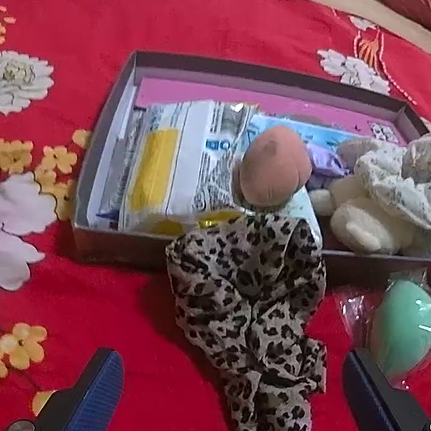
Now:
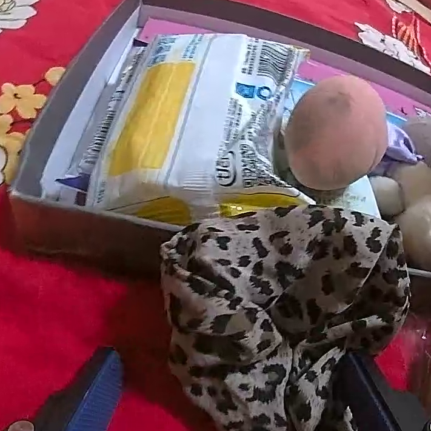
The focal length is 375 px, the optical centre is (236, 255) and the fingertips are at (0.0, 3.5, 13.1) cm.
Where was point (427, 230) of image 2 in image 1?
[345, 223]
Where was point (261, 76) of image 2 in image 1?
[223, 133]
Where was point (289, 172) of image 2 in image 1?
[243, 197]
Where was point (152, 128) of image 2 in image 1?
[154, 178]
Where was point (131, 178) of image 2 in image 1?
[145, 211]
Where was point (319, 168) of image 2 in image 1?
[259, 193]
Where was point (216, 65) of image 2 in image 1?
[192, 129]
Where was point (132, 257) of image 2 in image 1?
[151, 259]
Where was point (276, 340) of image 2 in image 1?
[237, 298]
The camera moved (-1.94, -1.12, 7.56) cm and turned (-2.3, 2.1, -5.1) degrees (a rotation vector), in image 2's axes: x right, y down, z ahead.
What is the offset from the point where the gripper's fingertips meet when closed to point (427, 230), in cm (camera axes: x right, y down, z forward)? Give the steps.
In image 1: (345, 223)
Lens distortion: too large to triangulate
Estimated depth ≈ 13.6 cm
Right of the camera ≈ 7.7 cm
Down from the camera ≈ -1.0 cm
Offset = (right, down, depth) − fingertips = (7.7, -1.0, 13.6) − (0.0, 3.5, 13.1) = (7.7, -4.5, 0.5) cm
Between the fingers? no
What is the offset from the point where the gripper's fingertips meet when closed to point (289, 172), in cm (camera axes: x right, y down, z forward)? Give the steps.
In image 1: (243, 197)
Lens distortion: small
Without the rotation = (243, 197) rotated by (2.3, -2.1, 5.1) degrees = (235, 182)
Parallax in x = 235 − 289 = -54 px
Pixels from centre = 235 − 236 = -1 px
Depth = (focal length × move right − pixels from centre × move ahead) / parallax = (375 × (-1.94) − (-1) × 7.56) / (-54) = (-727.5 − (-7.56)) / (-54) = -719.94 / (-54) = 13.3 cm
Right of the camera = (x − centre x) × depth / focal length = (289 − 236) × 13.3 / 375 = 1.9 cm
Down from the camera = (y − centre y) × depth / focal length = (172 − 255) × 13.3 / 375 = -2.9 cm
Offset = (right, down, depth) − fingertips = (1.9, -2.9, 13.3) − (0.0, 3.5, 13.1) = (1.9, -6.4, 0.2) cm
Between the fingers? no
